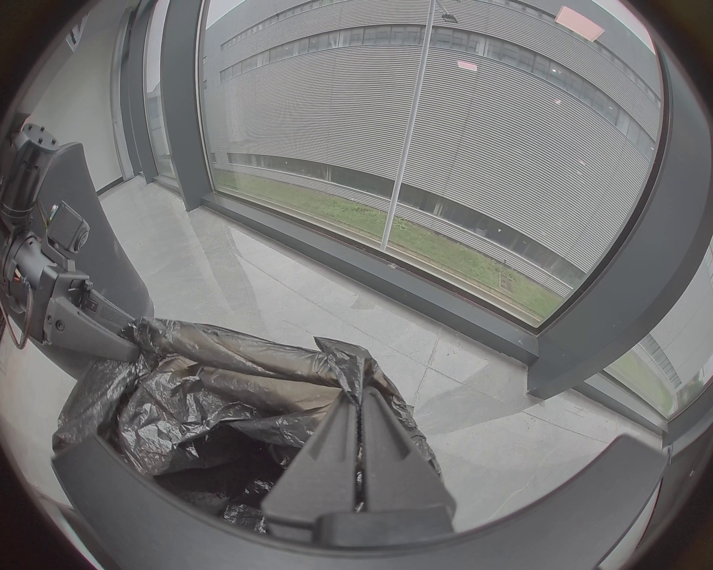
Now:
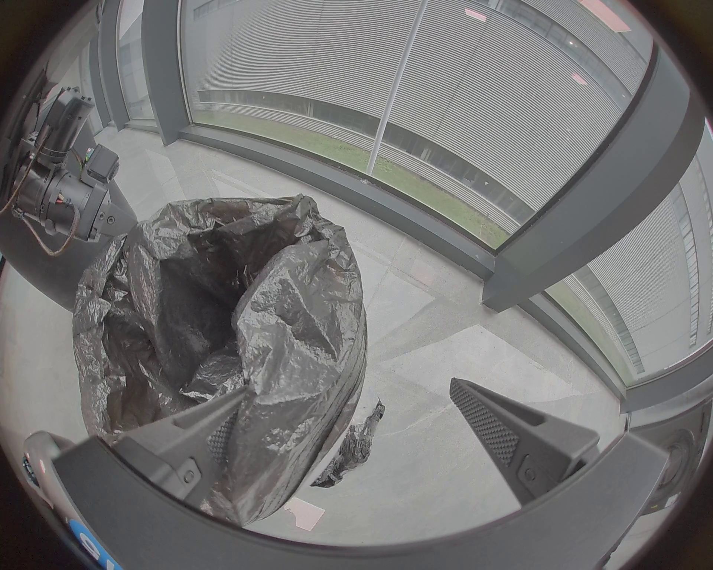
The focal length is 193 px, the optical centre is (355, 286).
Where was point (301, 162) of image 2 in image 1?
[323, 244]
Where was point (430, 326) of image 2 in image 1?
[474, 435]
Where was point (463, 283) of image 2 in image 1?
[507, 374]
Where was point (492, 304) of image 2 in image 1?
[540, 393]
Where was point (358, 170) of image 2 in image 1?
[383, 250]
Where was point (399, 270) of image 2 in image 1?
[437, 372]
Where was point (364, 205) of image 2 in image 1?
[394, 293]
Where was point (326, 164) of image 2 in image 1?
[350, 245]
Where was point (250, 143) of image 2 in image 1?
[269, 219]
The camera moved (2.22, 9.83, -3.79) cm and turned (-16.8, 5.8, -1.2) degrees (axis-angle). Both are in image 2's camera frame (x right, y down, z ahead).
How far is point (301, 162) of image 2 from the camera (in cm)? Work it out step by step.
Same point in image 1: (323, 244)
Lens distortion: too large to triangulate
Estimated depth ~ 50.0 cm
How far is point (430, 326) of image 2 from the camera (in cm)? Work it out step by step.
Same point in image 1: (474, 435)
Lens distortion: too large to triangulate
Estimated depth ~ 38.5 cm
